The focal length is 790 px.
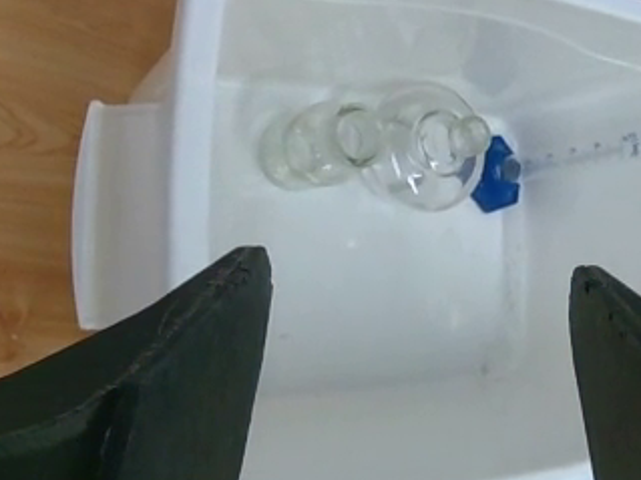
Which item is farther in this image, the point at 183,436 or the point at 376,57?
the point at 376,57

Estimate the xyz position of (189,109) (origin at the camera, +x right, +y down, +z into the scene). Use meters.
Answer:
(-0.043, -0.044, 0.267)

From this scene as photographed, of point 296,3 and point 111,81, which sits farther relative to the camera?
point 111,81

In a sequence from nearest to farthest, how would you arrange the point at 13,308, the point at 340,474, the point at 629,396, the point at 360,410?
the point at 629,396 → the point at 340,474 → the point at 13,308 → the point at 360,410

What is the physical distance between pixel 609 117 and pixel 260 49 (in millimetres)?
225

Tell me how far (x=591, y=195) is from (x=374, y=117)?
17.9cm

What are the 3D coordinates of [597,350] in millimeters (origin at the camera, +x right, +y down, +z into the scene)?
(44, 17, 121)

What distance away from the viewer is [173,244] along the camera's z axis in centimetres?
26.4

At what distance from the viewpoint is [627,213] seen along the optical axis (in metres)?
0.478

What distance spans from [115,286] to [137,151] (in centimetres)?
4.8

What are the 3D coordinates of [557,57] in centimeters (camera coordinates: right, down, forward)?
(13.6, -10.5, 43.2)

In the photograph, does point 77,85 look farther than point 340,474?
Yes

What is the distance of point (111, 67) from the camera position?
436mm

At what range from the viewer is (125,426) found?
84 mm

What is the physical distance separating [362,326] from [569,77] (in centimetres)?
20.1

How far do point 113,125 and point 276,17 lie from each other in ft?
0.364

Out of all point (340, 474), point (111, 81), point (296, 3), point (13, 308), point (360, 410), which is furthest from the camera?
point (360, 410)

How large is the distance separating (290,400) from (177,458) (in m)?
0.375

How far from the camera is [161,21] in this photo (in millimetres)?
449

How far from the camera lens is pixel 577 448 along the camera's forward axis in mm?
366

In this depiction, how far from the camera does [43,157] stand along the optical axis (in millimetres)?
418

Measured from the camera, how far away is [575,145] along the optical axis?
0.504 meters

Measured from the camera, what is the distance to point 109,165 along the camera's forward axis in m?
0.292
